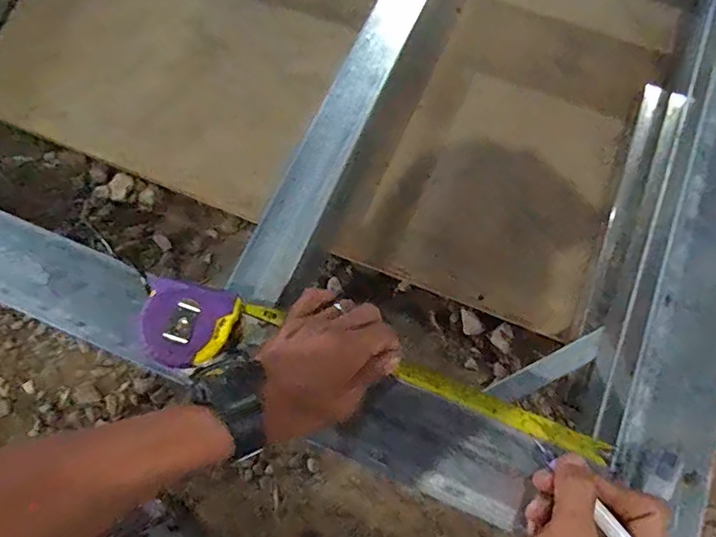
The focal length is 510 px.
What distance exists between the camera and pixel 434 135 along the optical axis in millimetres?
702

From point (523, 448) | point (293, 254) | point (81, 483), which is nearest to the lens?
point (81, 483)

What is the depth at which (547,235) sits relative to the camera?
65.5cm

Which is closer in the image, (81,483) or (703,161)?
(81,483)

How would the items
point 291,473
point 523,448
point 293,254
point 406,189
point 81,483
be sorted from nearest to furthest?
point 81,483 < point 523,448 < point 293,254 < point 291,473 < point 406,189

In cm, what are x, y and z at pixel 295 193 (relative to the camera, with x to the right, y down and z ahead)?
(-5.9, -7.1, 48.8)

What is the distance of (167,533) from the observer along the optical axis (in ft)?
1.805

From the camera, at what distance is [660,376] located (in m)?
0.418

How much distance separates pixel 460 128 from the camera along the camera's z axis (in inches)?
28.59

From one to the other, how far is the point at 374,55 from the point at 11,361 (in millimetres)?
578

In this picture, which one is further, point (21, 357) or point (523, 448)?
point (21, 357)

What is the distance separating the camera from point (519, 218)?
66.5cm

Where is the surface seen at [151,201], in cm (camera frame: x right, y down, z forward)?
(-28.2, -9.2, 71.4)

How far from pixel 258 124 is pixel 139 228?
0.216 meters

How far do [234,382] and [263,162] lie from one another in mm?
446

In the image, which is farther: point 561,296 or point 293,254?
point 561,296

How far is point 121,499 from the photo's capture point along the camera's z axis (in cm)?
32.0

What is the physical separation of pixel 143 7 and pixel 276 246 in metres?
0.582

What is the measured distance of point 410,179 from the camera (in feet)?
2.211

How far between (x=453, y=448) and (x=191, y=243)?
0.450 metres

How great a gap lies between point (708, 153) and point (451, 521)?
47.4 cm

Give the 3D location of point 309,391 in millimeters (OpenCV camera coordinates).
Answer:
(-35, 90, 378)

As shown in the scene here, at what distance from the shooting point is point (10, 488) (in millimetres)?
289
